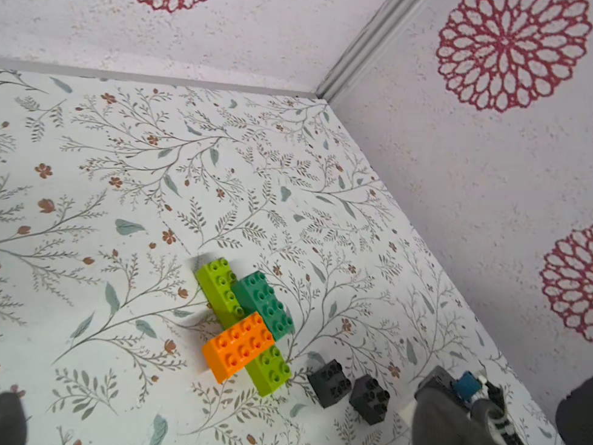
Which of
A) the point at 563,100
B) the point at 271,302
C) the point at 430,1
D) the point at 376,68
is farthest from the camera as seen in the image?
the point at 376,68

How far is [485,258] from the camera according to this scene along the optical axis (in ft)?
2.557

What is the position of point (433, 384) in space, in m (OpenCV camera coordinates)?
(0.143, 0.165, 0.500)

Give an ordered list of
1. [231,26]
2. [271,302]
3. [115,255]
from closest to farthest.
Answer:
[115,255]
[271,302]
[231,26]

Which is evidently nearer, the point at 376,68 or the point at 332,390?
the point at 332,390

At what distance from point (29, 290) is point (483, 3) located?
776 millimetres

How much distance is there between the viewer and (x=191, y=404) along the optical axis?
1.157 feet

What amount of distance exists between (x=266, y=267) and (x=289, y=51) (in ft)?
1.402

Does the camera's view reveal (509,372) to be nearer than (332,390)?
No

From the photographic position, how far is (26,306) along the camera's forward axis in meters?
0.302

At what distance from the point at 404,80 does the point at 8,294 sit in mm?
749

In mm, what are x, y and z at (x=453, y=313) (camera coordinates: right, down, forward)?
(232, 127, 695)

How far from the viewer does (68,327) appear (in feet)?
1.036

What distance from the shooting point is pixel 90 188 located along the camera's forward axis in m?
0.391

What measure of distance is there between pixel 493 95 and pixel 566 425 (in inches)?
21.70

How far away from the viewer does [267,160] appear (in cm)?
61.3

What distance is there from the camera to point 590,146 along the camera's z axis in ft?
2.189

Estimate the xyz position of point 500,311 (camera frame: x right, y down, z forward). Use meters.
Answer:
(0.332, 0.137, 0.777)

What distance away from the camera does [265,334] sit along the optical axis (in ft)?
1.278

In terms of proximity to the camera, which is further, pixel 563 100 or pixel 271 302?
pixel 563 100

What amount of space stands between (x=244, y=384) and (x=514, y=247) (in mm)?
544

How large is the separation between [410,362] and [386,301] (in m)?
0.077

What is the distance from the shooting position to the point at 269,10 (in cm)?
63.3
